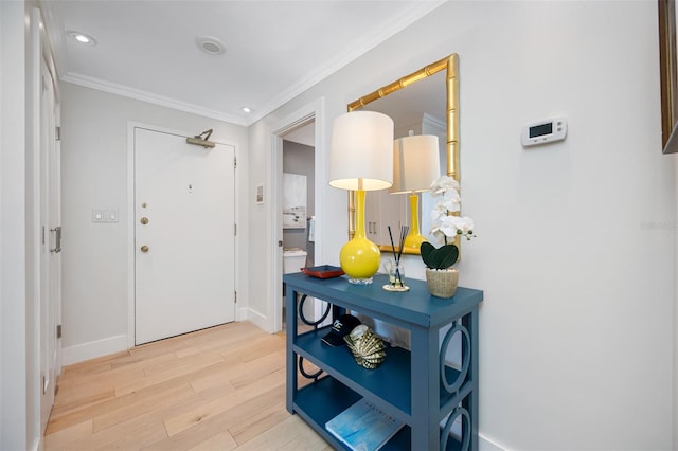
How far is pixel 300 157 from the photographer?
3.90m

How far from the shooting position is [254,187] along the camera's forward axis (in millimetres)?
3088

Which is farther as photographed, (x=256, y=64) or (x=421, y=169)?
(x=256, y=64)

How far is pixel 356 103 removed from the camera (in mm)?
1855

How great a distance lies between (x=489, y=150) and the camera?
50.6 inches

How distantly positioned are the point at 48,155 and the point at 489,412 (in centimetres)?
273

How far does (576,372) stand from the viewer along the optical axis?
1.06m

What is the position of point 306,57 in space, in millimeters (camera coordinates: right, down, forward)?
(-233, -1209, 2033)

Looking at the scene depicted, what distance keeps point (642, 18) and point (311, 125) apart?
8.78ft

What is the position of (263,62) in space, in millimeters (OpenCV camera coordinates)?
(-564, -1212, 2104)

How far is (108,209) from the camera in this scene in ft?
7.91

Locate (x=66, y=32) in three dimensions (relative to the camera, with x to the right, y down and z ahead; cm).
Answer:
(-171, -121, 177)

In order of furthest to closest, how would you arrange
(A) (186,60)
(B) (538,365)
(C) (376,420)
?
(A) (186,60), (C) (376,420), (B) (538,365)

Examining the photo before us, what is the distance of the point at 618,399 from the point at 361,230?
115 cm

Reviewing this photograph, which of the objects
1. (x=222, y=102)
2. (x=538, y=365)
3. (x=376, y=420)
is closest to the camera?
(x=538, y=365)

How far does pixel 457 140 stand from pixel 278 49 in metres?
1.39

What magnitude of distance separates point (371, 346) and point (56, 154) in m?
2.49

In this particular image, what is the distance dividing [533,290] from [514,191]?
1.38 ft

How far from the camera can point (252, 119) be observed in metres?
3.12

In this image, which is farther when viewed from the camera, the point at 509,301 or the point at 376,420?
the point at 376,420

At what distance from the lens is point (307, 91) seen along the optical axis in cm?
234

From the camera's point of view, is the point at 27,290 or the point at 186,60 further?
the point at 186,60

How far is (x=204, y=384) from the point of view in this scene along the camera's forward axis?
76.8 inches
